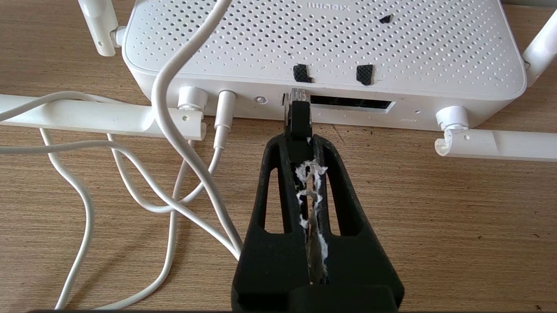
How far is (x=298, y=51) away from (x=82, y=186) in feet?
0.397

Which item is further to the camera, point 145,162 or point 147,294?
point 145,162

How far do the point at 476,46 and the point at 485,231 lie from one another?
3.63 inches

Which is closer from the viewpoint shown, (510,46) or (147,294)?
(147,294)

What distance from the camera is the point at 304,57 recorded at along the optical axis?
0.458 ft

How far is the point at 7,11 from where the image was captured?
0.602 ft

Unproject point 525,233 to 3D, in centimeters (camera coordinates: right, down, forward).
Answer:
(12.3, 3.8, 15.0)

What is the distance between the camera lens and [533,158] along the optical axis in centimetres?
14.3

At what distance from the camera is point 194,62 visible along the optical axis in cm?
13.5

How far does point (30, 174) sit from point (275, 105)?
127 mm

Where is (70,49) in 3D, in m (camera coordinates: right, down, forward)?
(-0.125, -0.064, 0.175)

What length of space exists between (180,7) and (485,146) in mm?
161

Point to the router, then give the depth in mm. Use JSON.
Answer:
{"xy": [323, 39], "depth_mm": 144}

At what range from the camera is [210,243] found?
0.139 metres

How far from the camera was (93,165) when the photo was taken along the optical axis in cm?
14.9

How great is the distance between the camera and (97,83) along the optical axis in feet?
0.549

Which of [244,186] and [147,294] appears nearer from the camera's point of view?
[147,294]

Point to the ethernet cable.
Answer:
[298, 116]

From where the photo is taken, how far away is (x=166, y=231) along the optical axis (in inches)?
5.48
